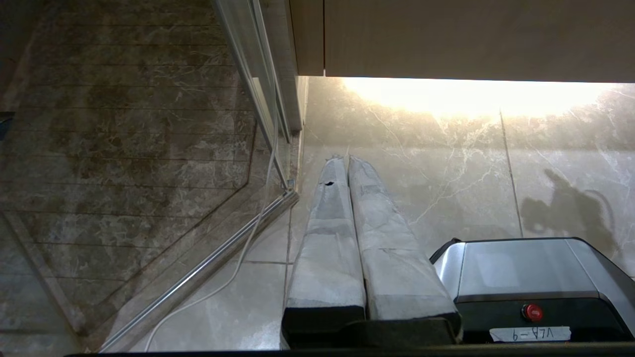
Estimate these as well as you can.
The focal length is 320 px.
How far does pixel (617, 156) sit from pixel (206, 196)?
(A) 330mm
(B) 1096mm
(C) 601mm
B
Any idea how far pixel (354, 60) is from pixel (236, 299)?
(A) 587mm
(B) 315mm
A
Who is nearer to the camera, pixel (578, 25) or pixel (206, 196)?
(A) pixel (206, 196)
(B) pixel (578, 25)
B
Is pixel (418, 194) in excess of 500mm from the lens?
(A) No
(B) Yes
B
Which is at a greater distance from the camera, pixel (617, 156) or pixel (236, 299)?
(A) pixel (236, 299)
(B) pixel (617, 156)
B
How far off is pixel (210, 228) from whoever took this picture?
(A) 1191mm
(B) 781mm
B
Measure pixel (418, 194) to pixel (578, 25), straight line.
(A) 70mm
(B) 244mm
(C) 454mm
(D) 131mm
C
